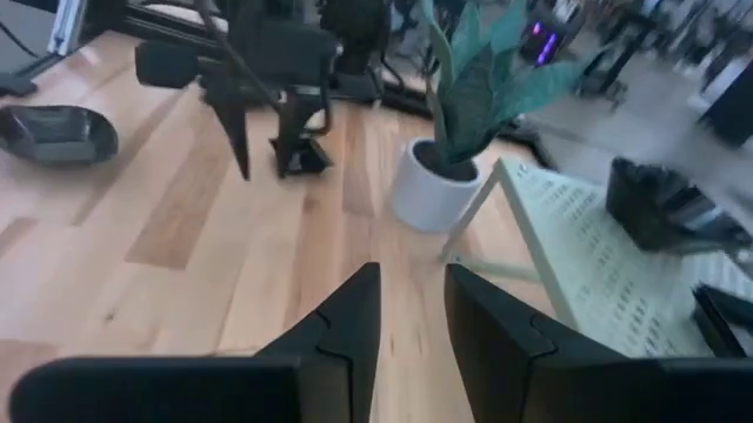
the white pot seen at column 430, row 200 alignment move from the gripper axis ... 47 mm to the right, 77 mm down.
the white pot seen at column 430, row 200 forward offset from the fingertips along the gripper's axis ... 307 mm.
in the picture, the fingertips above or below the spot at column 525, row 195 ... Below.
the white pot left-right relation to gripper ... Right.
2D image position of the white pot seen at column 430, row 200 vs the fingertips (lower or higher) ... Higher.
